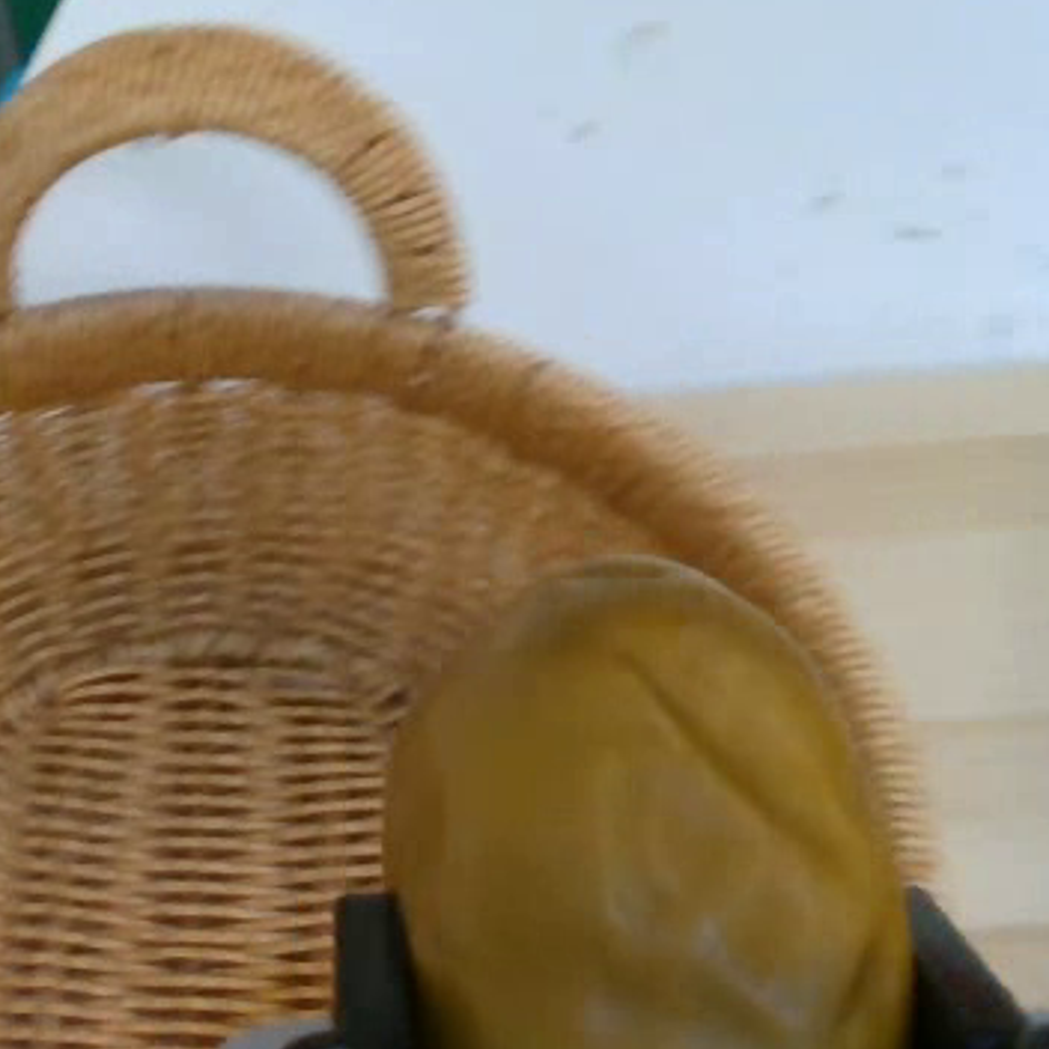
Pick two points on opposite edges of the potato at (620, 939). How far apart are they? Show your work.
Real size ≈ 4.5 cm
Endpoints: (428, 1001), (894, 853)
Size in pixels = √((894 - 428)² + (1001 - 853)²) = 489 px
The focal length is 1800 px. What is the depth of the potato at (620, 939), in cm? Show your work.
Distance = focal length × real size / size in pixels = 1800 × 4.5 / 489 = 16.6 cm
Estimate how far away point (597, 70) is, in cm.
51.5
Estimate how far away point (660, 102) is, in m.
0.507
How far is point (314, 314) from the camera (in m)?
0.359
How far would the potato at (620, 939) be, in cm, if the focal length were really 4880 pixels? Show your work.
Distance = focal length × real size / size in pixels = 4880 × 4.5 / 489 = 44.9 cm
